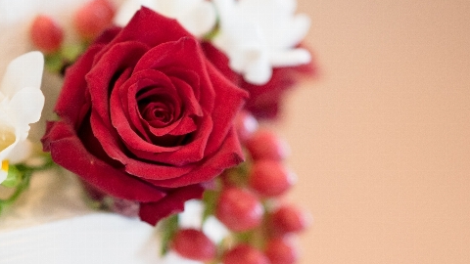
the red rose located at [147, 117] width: 5.8 centimeters.
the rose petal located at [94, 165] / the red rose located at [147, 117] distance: 2.0 centimeters.
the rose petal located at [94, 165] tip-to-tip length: 3.6 centimeters.
